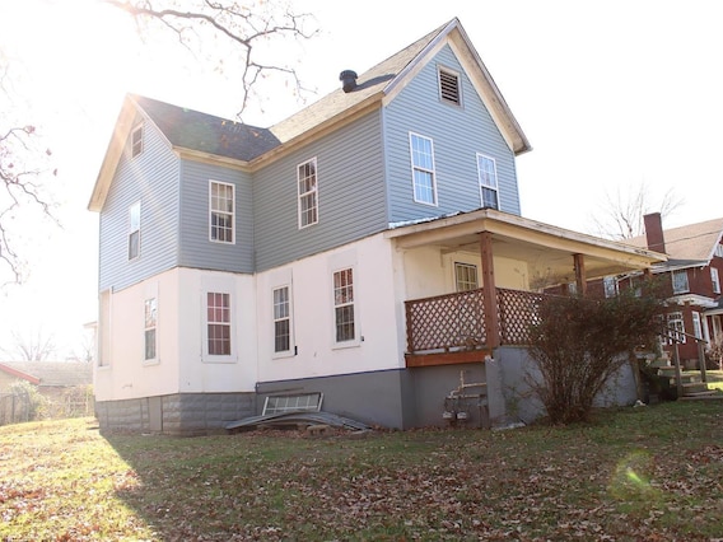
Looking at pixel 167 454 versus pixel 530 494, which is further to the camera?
pixel 167 454

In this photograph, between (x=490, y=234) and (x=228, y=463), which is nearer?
(x=228, y=463)

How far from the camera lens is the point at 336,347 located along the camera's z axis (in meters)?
15.7

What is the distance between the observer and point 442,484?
27.4ft

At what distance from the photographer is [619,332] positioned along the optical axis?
11562 mm

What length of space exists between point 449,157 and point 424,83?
1905 millimetres

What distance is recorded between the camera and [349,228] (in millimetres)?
15790

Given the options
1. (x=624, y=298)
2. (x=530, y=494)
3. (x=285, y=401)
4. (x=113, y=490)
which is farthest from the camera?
(x=285, y=401)

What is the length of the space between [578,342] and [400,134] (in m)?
6.59

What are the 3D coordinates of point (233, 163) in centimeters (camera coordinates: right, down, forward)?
(-345, -290, 1864)

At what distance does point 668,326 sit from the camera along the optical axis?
1257 cm

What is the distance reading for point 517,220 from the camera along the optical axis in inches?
534

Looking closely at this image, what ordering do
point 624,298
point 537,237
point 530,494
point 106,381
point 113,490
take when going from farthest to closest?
point 106,381
point 537,237
point 624,298
point 113,490
point 530,494

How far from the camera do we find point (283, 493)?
8496 millimetres

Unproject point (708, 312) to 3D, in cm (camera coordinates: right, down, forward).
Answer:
(1921, 229, 3821)

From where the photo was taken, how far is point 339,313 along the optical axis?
15.9 metres

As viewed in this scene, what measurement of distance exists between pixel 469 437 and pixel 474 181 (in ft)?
26.1

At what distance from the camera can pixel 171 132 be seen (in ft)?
60.8

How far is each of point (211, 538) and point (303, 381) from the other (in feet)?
31.7

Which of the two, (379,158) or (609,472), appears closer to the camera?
(609,472)

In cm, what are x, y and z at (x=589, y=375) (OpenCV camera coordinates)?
(388, 178, 1172)

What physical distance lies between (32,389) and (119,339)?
1443 centimetres

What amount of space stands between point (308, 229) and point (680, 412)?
359 inches
